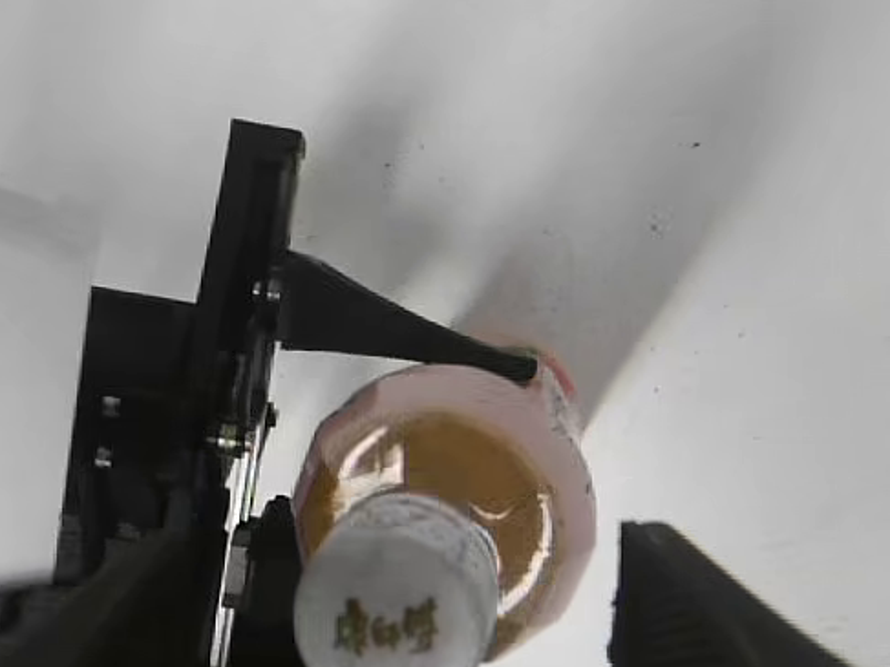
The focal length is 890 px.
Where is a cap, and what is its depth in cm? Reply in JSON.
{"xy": [393, 627], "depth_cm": 12.7}
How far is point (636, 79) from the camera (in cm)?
31.6
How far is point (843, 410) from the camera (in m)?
0.316
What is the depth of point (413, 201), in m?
0.338
